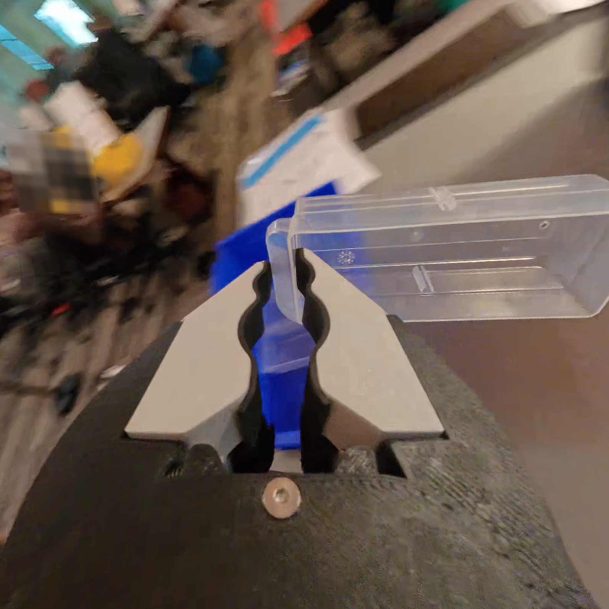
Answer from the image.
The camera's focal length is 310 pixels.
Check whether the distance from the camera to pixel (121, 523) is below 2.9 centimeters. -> no
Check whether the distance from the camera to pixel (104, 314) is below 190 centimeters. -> no
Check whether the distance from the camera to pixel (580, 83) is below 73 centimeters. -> yes
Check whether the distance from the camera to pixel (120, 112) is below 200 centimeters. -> no
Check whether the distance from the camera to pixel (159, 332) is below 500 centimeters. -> yes
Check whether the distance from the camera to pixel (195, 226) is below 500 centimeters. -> yes
